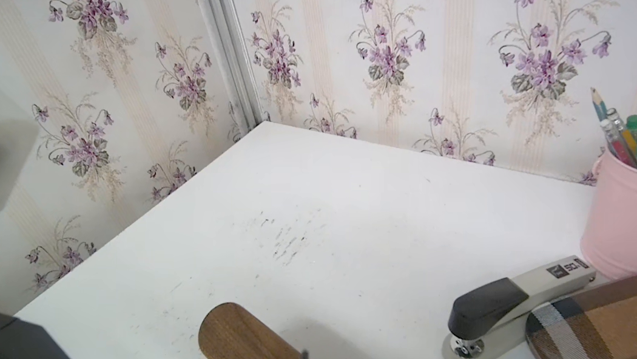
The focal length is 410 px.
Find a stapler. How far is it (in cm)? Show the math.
Position in the image: (486, 319)
Endpoints: (442, 348), (586, 263)
Span in pixels = √((586 - 442)² + (348 - 263)²) = 167 px
Actual span ≈ 14.7 cm
Distance from the camera = focal length · actual span / span in pixels = 410 · 14.7 / 167 = 36.1 cm
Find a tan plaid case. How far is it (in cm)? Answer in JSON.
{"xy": [603, 328], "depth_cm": 32.4}
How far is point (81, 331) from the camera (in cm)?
51.2
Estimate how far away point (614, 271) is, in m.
0.387
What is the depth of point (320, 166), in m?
0.658
